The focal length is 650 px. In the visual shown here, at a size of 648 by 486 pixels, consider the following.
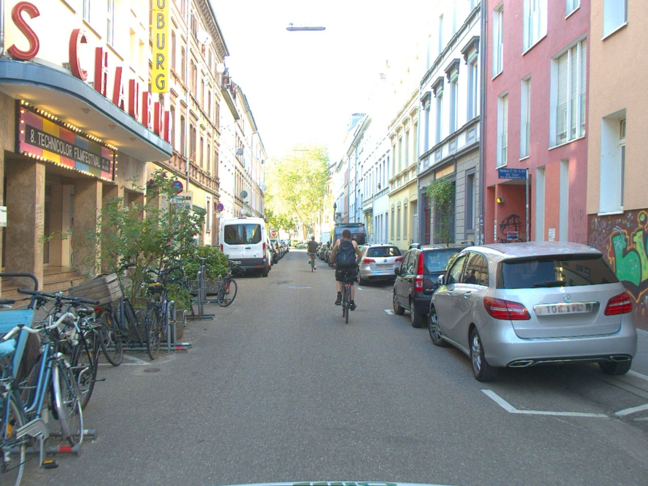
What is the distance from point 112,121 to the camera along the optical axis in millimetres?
15812

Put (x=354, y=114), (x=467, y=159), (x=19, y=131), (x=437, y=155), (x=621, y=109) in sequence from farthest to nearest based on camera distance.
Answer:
1. (x=354, y=114)
2. (x=437, y=155)
3. (x=467, y=159)
4. (x=19, y=131)
5. (x=621, y=109)

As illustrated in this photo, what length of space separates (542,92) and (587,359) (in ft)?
35.1

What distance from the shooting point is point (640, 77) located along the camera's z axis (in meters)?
11.6

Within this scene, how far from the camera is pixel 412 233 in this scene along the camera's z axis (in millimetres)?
35878

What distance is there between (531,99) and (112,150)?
12113 millimetres

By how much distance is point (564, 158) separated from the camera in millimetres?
15117

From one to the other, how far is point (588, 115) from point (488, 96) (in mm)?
7672

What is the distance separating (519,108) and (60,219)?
14159 millimetres

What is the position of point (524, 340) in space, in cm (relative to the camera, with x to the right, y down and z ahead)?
(218, 101, 715)

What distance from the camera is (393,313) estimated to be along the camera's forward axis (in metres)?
14.8

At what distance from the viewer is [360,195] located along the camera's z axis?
212 feet

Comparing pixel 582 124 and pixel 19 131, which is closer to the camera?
pixel 19 131

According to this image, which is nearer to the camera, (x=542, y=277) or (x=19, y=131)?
(x=542, y=277)

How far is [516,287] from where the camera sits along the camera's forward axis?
7.37 m

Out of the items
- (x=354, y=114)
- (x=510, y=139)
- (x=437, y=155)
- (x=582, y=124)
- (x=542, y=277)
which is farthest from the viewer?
(x=354, y=114)

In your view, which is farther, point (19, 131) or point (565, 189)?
point (565, 189)

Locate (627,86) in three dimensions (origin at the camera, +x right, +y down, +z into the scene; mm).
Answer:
(5528, -2723, 12021)

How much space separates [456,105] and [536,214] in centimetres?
1067

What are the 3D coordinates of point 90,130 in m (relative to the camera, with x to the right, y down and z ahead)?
(-6.14, -2.82, 17.05)

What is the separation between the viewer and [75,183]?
66.9 ft

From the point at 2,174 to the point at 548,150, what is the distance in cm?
1226

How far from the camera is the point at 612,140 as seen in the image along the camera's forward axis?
1290cm
